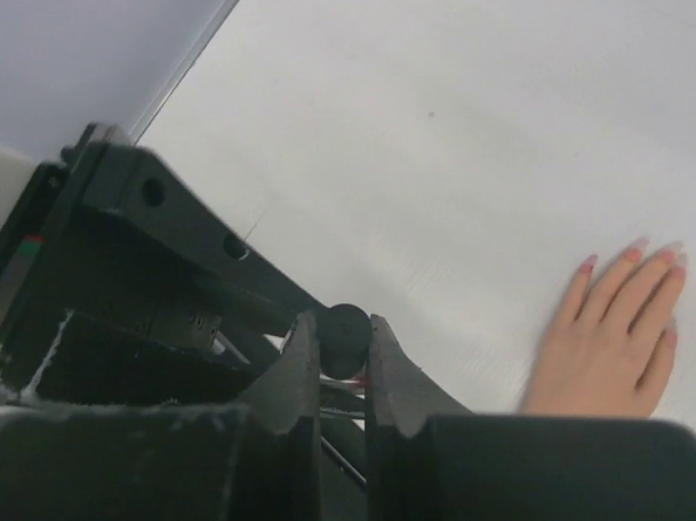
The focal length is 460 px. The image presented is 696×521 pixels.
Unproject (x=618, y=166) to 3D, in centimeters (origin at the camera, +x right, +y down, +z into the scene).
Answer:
(22.5, -7.8, 37.7)

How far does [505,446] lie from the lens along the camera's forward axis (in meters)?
0.03

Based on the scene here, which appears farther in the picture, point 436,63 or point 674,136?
point 436,63

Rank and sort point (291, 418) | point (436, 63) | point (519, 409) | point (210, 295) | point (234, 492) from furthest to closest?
1. point (436, 63)
2. point (519, 409)
3. point (210, 295)
4. point (291, 418)
5. point (234, 492)

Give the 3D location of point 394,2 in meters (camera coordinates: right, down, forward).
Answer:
(0.048, -0.267, 0.477)

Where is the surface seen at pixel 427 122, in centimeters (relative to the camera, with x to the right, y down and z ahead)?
(7.6, -13.2, 44.0)

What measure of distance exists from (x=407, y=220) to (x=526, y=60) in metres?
0.18

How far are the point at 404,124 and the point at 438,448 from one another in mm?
443

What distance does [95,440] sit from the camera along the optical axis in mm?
32

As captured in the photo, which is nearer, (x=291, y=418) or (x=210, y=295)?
(x=291, y=418)

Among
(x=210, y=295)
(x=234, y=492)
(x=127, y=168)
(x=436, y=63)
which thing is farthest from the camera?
(x=436, y=63)

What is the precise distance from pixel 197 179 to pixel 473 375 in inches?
14.30

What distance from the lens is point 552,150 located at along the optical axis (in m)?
0.40

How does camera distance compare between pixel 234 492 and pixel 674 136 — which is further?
pixel 674 136

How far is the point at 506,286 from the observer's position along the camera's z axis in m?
0.39

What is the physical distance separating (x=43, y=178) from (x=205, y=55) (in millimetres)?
497

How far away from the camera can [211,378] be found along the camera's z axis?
0.459 ft

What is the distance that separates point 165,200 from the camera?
0.418 ft

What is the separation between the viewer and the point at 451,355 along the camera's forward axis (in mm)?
393

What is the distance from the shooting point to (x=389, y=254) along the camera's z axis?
0.43m

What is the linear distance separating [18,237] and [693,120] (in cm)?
45.3

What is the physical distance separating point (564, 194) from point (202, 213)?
13.39 inches

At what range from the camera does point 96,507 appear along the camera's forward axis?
0.097ft
